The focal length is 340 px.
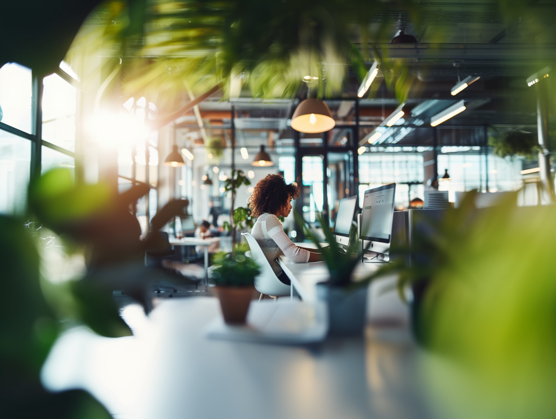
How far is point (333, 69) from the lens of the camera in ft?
1.61

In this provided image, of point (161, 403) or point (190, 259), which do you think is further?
point (190, 259)

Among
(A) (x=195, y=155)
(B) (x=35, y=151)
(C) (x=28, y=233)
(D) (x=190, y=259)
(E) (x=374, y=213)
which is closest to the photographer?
(C) (x=28, y=233)

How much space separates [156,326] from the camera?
0.65 meters

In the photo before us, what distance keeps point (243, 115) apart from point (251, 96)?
933 cm

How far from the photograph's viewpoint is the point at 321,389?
1.50ft

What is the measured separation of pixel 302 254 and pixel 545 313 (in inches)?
74.6

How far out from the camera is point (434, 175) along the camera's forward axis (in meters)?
9.48

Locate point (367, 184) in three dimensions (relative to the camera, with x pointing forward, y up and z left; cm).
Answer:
(1076, 78, -282)

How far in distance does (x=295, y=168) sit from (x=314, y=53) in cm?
681

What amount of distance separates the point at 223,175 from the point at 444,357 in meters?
13.1

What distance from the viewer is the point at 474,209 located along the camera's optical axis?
1.58 ft

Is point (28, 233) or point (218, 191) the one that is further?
point (218, 191)

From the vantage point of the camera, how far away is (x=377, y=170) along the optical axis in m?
11.8

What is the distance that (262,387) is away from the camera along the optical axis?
1.51 feet

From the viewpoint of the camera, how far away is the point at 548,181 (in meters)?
2.85

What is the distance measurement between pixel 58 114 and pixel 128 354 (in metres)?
4.38

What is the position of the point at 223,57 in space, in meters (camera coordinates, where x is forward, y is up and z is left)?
(0.40, 0.18, 0.06)

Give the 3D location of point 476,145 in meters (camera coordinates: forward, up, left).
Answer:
(10.66, 2.00, -6.19)

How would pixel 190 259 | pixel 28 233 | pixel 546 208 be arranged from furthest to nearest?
pixel 190 259, pixel 546 208, pixel 28 233

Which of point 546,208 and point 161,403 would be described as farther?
point 546,208

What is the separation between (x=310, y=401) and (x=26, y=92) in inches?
156

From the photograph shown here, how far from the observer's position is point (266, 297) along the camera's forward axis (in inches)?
122
